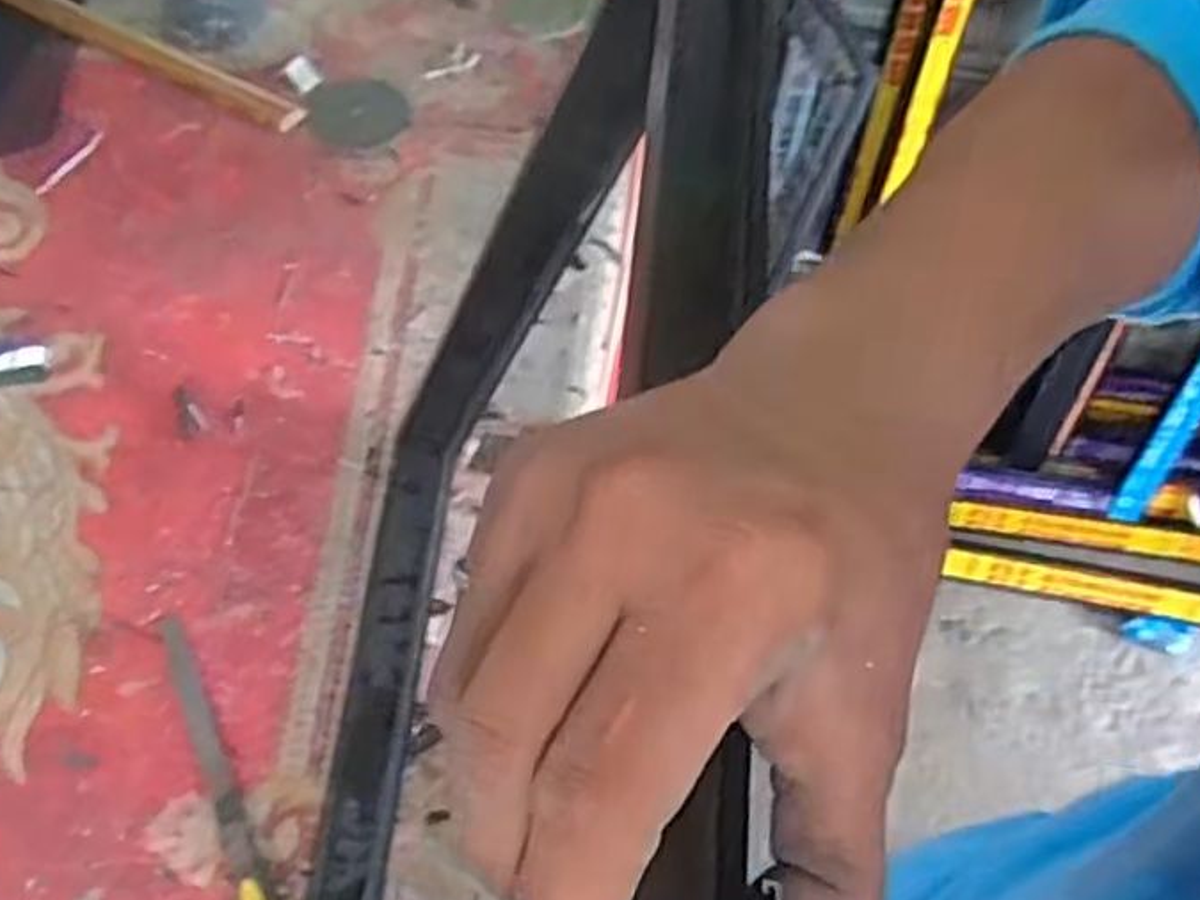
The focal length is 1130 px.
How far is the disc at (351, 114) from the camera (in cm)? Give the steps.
Edges: (307, 114), (411, 114)
Physical size ≈ 8.8 cm
Apparent size = 411 − 307 = 104 px
Distance from the camera = focal length × physical size ÷ apparent size = 1130 × 8.8 ÷ 104 = 95.6 cm
